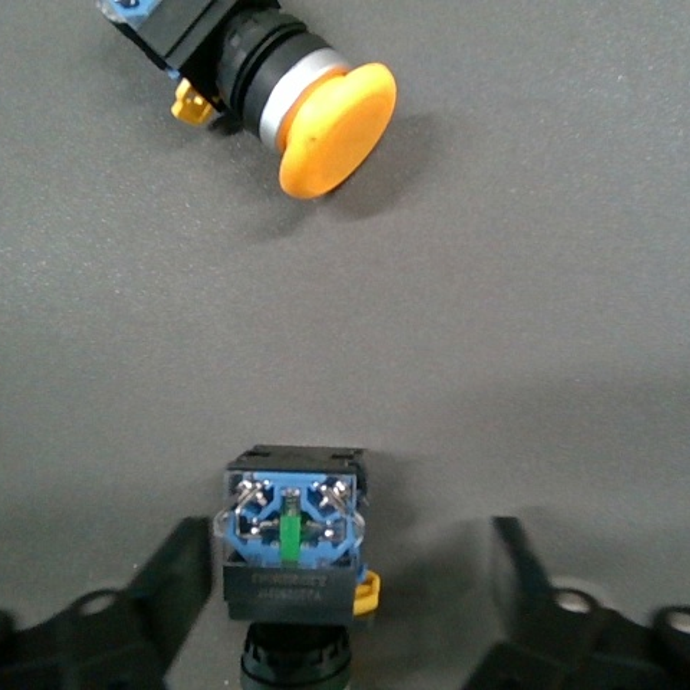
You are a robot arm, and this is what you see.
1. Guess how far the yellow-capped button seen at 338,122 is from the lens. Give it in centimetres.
The z-distance from the camera to the yellow-capped button seen at 338,122 is 12.6 centimetres.
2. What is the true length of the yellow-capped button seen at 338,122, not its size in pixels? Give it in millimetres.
A ruler laid along the yellow-capped button seen at 338,122 would read about 36 millimetres.
